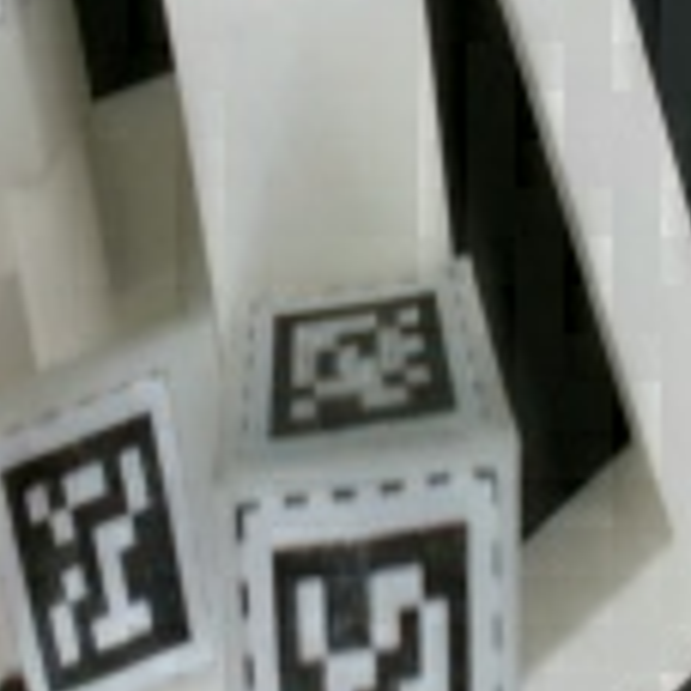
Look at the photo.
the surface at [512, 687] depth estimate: 99 millimeters.
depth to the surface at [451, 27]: 214 millimeters.
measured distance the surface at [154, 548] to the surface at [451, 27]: 113 millimeters.
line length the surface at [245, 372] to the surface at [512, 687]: 35 millimeters.
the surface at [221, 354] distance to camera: 121 millimeters.
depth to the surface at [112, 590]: 129 millimeters.
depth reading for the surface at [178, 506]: 127 millimeters.
